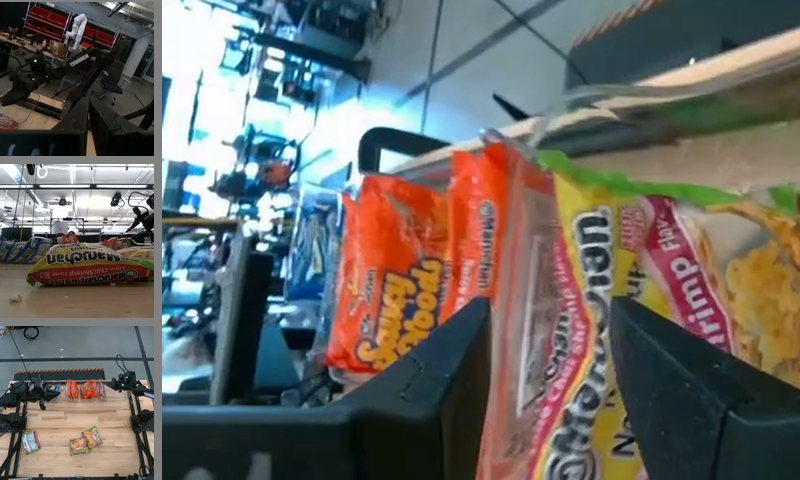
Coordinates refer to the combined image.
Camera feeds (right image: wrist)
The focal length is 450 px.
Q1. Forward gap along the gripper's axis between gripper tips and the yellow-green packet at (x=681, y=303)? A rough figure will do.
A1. 3 centimetres.

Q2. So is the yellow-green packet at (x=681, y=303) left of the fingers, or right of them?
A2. Right.

